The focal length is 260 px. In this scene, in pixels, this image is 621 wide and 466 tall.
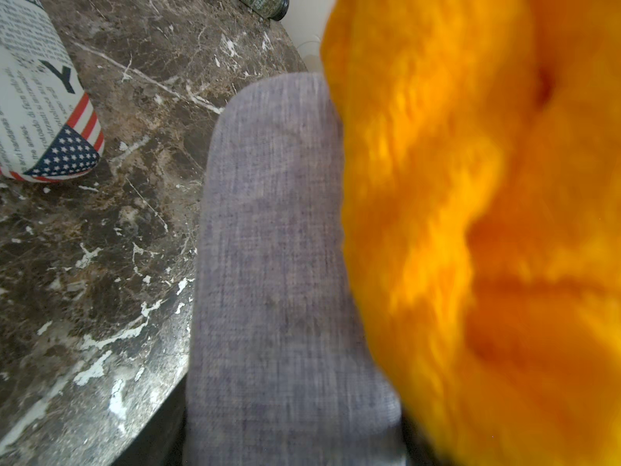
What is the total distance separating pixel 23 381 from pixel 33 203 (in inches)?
3.44

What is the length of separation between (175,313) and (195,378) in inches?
5.26

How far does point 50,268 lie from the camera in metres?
0.134

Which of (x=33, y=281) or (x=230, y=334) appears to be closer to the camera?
(x=230, y=334)

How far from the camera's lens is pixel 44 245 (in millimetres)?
135

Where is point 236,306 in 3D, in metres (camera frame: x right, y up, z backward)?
(-0.020, -0.019, -0.070)

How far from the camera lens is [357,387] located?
0.066 meters

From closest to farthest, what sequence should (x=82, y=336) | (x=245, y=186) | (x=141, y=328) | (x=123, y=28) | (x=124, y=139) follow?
(x=245, y=186) < (x=82, y=336) < (x=141, y=328) < (x=124, y=139) < (x=123, y=28)

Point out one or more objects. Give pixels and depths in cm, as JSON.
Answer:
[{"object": "grey eyeglass case", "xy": [283, 281], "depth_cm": 7.1}]

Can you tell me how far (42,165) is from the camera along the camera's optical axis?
0.123 meters

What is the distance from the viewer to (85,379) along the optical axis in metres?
0.134

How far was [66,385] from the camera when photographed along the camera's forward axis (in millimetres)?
127

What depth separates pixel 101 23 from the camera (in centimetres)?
19.7

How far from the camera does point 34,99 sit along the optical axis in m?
0.121

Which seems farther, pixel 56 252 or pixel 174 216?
pixel 174 216

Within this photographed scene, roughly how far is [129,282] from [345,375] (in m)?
0.162

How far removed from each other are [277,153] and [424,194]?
47 millimetres

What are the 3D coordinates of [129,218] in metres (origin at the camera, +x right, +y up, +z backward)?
(-0.128, 0.010, -0.174)
